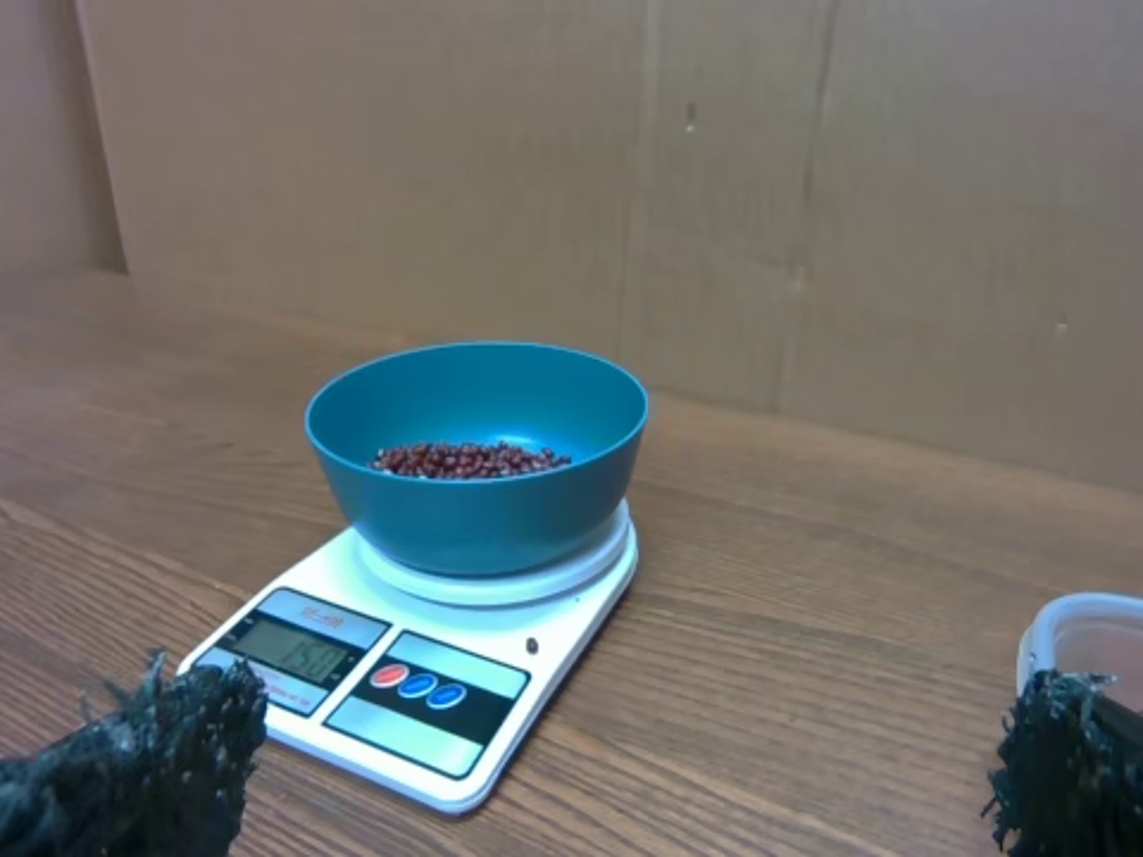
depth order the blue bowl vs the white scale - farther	The blue bowl.
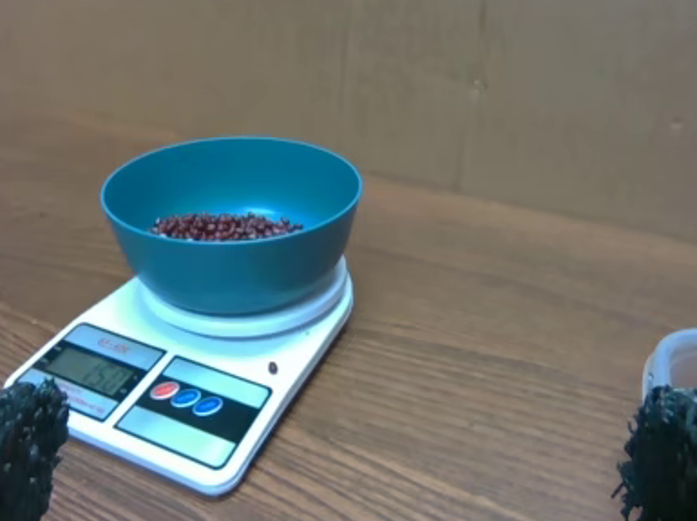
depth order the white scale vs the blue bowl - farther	The blue bowl.
